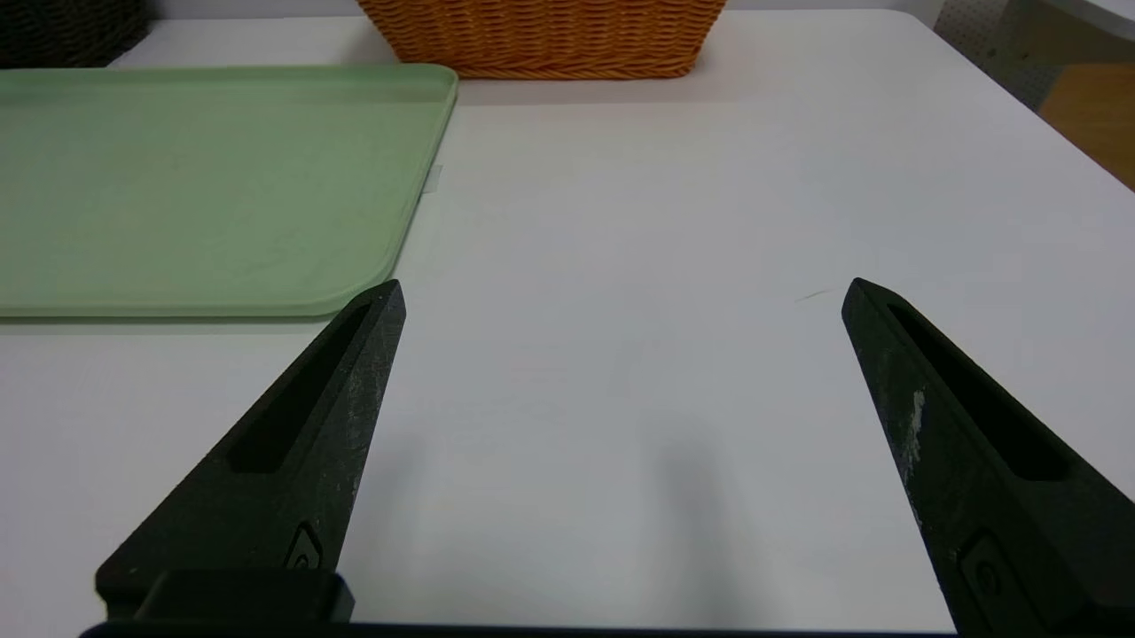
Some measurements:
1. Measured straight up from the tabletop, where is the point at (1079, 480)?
~120 mm
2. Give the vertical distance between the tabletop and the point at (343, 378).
~115 mm
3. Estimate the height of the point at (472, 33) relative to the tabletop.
~38 mm
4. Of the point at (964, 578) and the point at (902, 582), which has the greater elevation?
the point at (964, 578)
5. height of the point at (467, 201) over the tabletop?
~0 mm
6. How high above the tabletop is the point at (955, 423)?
~117 mm
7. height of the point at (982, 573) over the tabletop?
~109 mm
